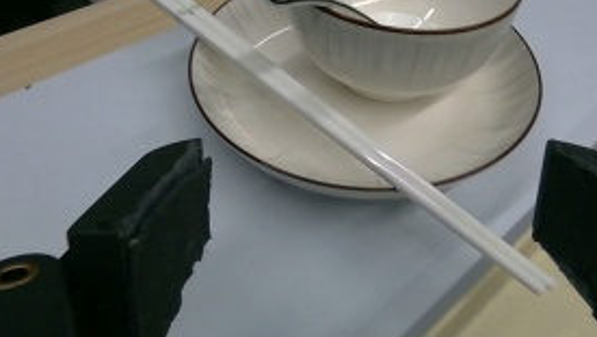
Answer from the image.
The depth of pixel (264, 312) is 19.6 centimetres.
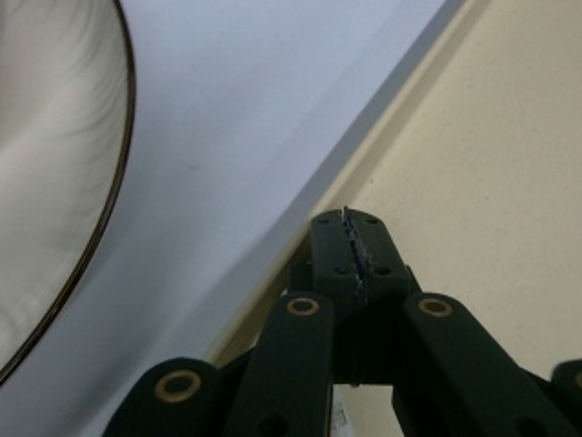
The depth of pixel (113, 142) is 10.1 centimetres.
